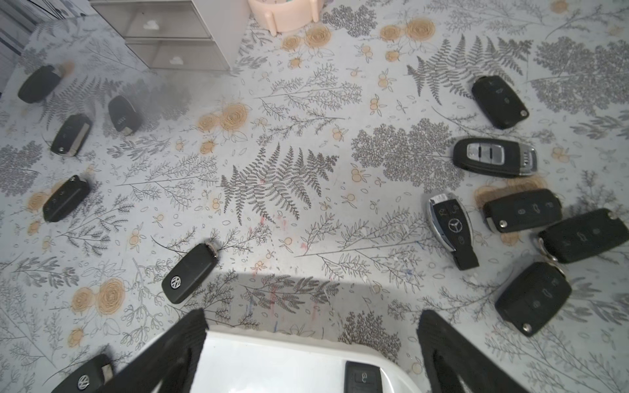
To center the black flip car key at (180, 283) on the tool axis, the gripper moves 15 cm to the left and 10 cm down.
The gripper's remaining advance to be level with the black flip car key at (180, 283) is 12 cm.
